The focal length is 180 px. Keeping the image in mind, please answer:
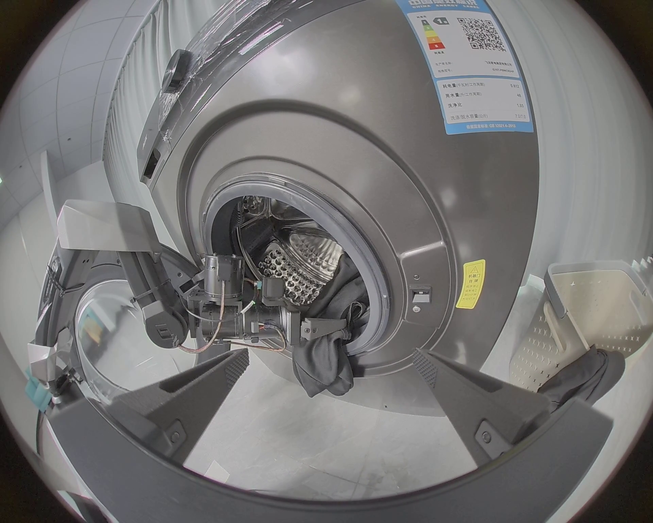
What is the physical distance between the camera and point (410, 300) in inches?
6.92

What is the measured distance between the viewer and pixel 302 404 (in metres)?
0.487

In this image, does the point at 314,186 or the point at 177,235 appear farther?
the point at 177,235

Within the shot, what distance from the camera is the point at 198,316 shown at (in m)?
0.197

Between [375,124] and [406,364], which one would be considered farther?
[406,364]

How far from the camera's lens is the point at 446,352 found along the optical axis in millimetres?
186

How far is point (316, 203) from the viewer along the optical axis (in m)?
0.157

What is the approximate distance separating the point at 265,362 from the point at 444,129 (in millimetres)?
700

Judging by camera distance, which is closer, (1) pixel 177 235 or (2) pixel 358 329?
(2) pixel 358 329

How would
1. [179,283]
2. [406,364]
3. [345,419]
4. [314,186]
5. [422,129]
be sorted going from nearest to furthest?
1. [422,129]
2. [314,186]
3. [406,364]
4. [179,283]
5. [345,419]

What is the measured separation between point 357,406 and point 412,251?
0.540 m

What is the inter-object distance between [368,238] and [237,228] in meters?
0.277

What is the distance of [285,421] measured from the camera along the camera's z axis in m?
0.441

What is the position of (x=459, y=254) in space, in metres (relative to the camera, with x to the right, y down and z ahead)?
(0.108, -0.006, 0.124)

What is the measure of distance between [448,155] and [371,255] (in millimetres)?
104

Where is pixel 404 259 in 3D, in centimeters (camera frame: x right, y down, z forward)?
(7.1, -0.2, 15.6)

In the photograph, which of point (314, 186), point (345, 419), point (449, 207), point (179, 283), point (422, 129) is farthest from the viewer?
point (345, 419)

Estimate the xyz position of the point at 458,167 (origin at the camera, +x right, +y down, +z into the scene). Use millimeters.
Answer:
(88, -63, 93)

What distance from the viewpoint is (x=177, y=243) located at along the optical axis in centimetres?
33.7

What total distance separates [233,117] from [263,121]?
0.038 m

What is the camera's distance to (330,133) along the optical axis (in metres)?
0.118

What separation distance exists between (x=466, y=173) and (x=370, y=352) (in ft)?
0.869

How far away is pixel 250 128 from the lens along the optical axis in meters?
0.137
